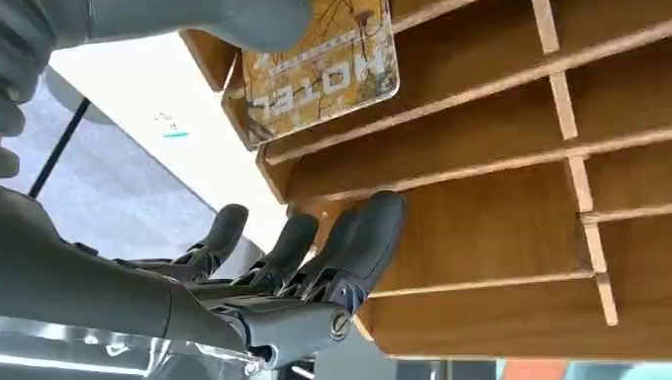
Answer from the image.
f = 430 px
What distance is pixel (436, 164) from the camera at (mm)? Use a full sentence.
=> From where the picture was taken, pixel (436, 164) is about 149 millimeters away.
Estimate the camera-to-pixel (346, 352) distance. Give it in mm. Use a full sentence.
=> Looking through the camera, pixel (346, 352) is about 1056 millimeters away.
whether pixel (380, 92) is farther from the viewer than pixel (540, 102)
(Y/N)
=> N
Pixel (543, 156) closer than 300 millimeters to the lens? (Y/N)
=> Y
